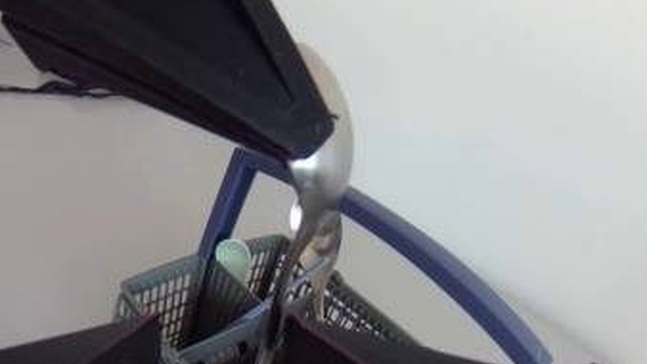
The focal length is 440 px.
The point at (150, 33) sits 0.071 meters from the camera.
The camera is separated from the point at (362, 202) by 0.215 meters.
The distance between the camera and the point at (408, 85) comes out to 0.681 meters.
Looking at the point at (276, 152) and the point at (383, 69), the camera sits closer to the point at (276, 152).
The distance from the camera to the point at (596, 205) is 0.569 meters.
